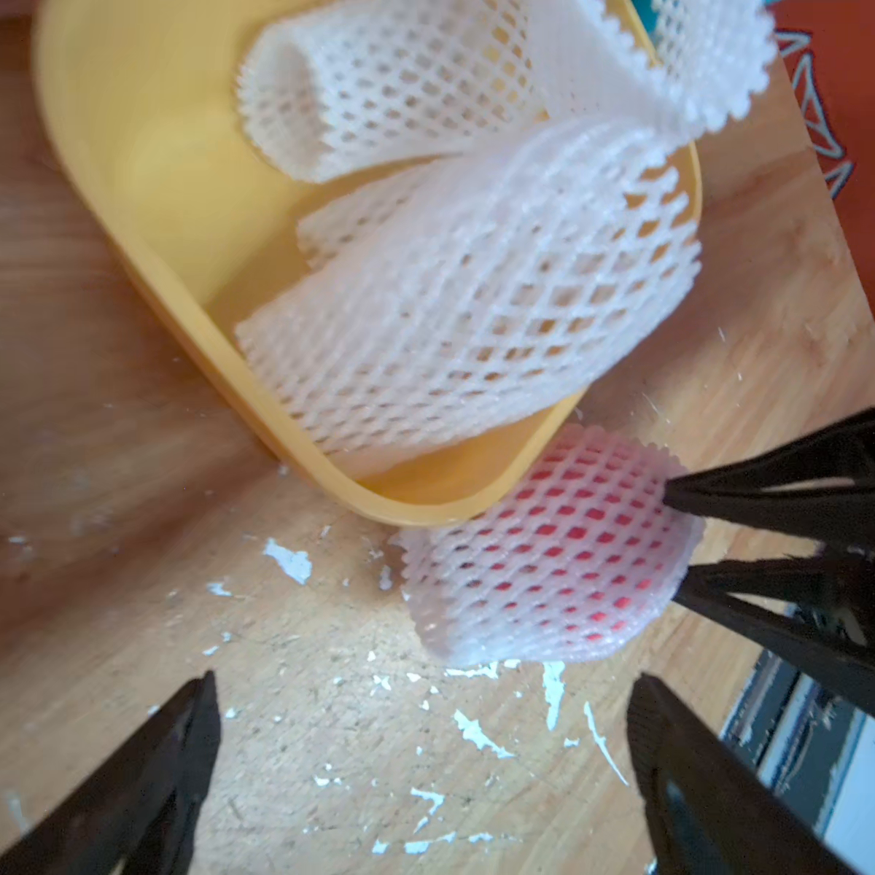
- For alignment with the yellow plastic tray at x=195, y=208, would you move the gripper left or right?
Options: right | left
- left
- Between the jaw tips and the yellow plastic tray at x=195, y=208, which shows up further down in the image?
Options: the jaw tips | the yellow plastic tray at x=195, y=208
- the jaw tips
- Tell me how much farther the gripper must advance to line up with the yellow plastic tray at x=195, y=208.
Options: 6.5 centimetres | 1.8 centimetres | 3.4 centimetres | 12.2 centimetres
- 12.2 centimetres
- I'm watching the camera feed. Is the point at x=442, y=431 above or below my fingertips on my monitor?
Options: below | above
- above
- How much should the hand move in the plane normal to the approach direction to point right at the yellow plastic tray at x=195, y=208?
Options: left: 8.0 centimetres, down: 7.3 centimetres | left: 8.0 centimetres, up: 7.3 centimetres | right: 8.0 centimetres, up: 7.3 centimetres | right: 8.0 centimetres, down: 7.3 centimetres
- left: 8.0 centimetres, up: 7.3 centimetres
